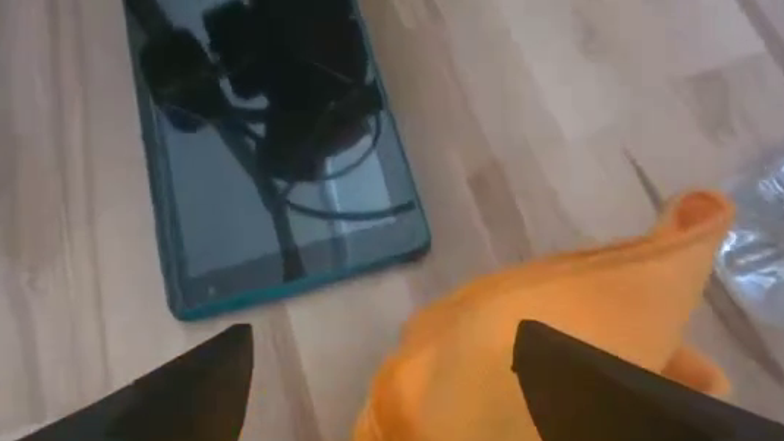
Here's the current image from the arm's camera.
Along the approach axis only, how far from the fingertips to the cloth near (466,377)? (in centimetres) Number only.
1.2

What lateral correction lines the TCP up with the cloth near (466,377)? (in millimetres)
23 to the right

